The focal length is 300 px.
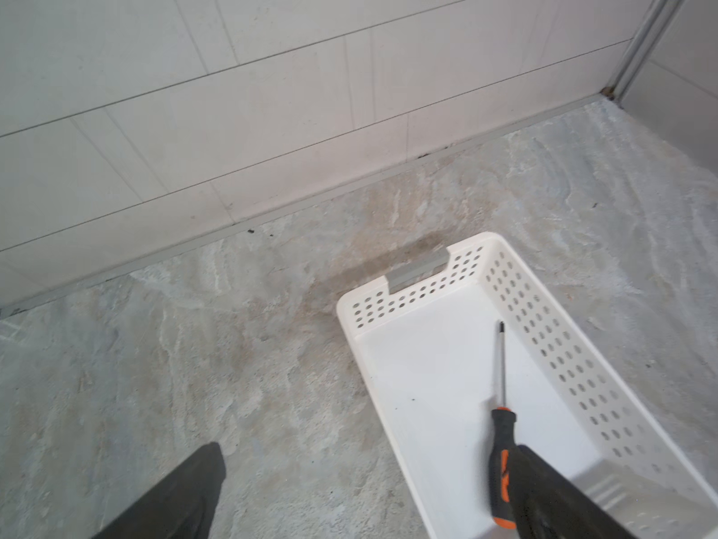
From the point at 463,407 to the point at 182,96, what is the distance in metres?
0.464

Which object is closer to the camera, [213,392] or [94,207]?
[213,392]

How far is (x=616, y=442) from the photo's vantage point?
276mm

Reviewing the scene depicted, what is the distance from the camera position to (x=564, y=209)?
1.485ft

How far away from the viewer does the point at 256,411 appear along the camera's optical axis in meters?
0.353

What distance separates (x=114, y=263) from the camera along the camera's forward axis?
1.624ft

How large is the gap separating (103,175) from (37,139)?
6.2 centimetres

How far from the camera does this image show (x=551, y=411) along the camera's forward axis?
32.1 cm

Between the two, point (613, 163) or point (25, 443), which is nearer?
point (25, 443)

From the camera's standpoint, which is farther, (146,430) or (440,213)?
(440,213)

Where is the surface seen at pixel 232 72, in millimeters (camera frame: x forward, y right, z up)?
(363, -147, 213)

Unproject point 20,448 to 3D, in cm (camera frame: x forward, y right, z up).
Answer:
(35.9, -39.7, -19.7)

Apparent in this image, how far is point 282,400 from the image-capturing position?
35.6 centimetres

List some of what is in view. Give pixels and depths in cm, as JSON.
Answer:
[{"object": "bin", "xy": [553, 355], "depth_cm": 31.9}, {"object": "screwdriver", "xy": [501, 438], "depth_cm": 30.0}]

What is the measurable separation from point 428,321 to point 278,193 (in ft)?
1.026

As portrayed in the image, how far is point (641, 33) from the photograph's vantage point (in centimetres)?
52.2

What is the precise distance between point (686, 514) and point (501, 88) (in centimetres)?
55.1

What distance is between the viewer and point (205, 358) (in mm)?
393
